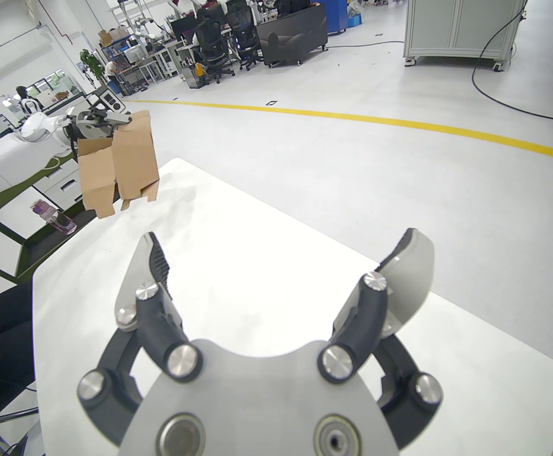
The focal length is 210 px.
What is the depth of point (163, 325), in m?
0.066
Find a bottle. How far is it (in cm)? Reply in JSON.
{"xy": [49, 213], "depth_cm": 78.6}
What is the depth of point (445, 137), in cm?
134.6
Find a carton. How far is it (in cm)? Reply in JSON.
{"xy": [122, 160], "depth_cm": 39.8}
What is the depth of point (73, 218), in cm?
92.1
